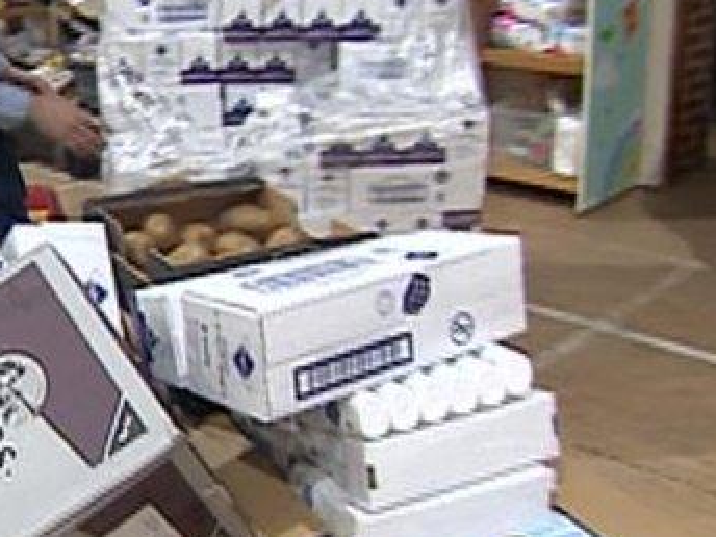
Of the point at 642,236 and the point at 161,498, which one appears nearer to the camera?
the point at 161,498

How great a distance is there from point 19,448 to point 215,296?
36 centimetres

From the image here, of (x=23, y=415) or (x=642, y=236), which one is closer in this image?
(x=23, y=415)

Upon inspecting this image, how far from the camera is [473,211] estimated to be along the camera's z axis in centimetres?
284

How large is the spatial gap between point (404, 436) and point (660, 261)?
9.42 feet

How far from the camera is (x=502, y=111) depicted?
5.17 metres

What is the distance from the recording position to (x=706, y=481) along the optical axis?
9.53ft

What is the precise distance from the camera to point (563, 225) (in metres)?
4.71

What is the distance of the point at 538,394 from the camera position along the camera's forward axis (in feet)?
5.74

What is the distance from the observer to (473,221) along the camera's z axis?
9.38 feet

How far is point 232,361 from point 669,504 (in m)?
1.53

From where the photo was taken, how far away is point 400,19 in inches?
112

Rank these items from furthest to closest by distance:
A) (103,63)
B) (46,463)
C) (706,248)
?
(706,248) > (103,63) > (46,463)

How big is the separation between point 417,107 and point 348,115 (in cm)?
15

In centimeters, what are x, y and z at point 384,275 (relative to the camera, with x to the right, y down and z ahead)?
(3, 1, 161)

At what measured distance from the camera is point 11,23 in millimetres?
6303

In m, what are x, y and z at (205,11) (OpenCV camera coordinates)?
(-0.35, -0.60, 2.78)

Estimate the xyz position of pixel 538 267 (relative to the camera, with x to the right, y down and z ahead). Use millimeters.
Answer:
(580, -11, 4244)

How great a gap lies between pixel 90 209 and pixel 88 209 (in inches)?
0.6

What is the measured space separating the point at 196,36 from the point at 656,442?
144 cm

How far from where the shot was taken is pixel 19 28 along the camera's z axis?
20.9 feet

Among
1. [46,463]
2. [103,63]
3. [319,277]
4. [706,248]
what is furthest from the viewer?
[706,248]

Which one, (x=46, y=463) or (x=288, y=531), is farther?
(x=288, y=531)
